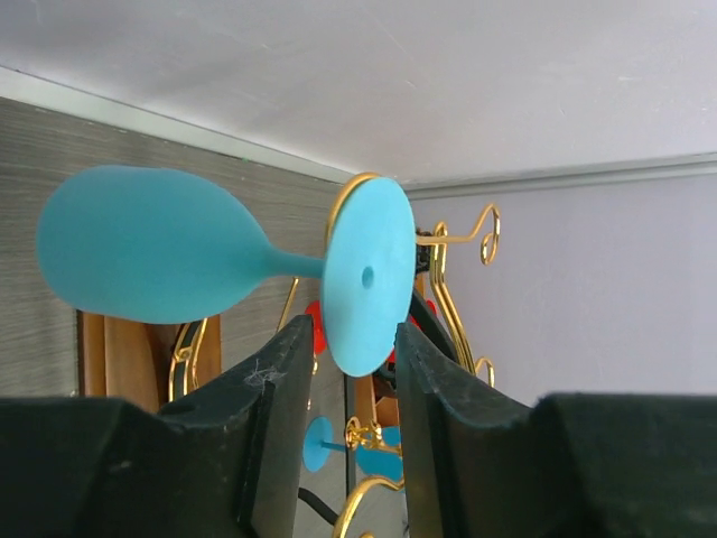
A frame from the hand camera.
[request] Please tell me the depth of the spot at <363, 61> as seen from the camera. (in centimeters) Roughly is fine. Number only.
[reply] 32
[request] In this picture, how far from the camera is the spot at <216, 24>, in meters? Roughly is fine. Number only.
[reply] 0.26
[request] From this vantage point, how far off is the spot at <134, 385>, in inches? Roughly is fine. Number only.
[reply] 14
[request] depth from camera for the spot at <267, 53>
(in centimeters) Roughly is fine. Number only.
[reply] 30
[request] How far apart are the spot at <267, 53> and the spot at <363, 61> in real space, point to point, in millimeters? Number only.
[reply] 70
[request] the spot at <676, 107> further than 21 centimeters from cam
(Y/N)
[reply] Y
